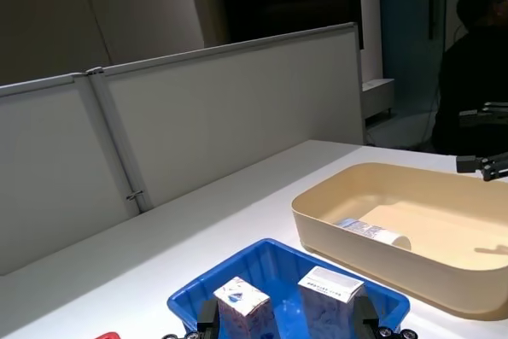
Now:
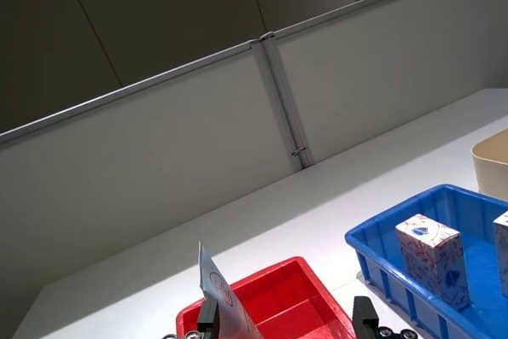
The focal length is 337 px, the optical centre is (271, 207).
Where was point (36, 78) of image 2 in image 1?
out of view
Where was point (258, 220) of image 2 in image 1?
[80, 278]
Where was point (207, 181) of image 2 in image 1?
[15, 231]
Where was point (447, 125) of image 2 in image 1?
[279, 173]
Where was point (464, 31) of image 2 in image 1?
[290, 90]
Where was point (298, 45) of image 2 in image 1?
[130, 86]
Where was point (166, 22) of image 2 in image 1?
out of view
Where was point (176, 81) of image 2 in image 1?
out of view
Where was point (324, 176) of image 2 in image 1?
[162, 222]
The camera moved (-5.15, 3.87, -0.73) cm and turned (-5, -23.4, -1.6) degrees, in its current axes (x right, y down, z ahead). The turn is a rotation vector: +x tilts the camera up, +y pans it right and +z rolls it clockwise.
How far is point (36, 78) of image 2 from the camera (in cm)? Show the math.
Same point in image 1: out of view, so can't triangulate
Estimated depth ≈ 309.6 cm
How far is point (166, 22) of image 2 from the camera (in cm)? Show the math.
Same point in image 1: out of view, so can't triangulate
Estimated depth ≈ 311.5 cm
